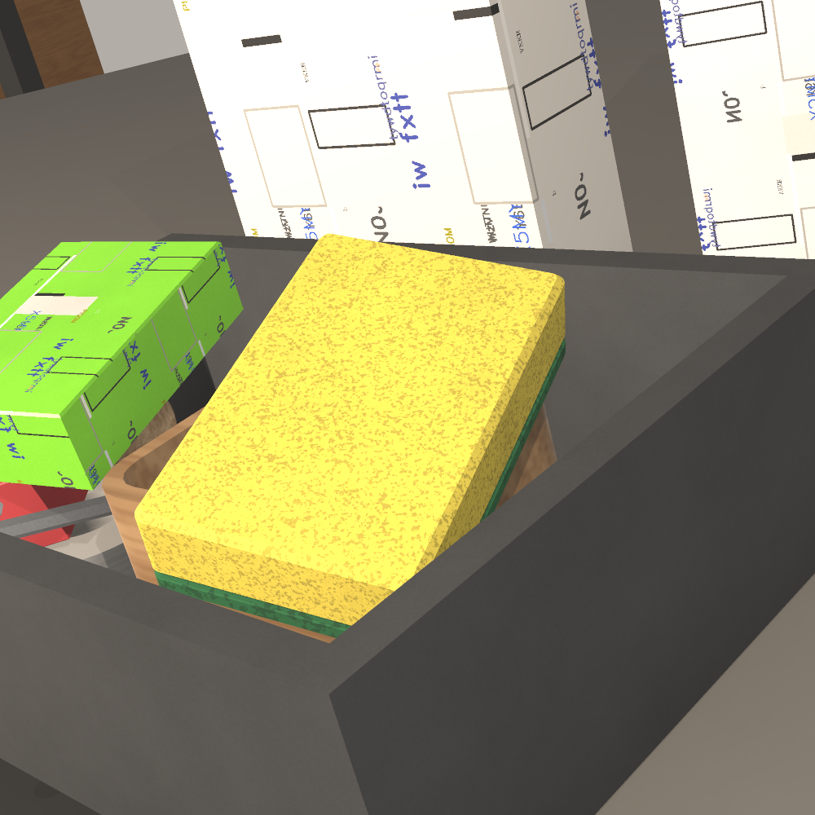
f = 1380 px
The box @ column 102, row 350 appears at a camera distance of 423mm.
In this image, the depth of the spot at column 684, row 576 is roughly 326mm.
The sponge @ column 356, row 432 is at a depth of 333mm.
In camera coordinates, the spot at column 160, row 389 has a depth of 440mm.
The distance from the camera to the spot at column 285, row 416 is 338mm.
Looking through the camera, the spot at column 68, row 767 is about 355mm away.
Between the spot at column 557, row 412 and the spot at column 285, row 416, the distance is 137mm.
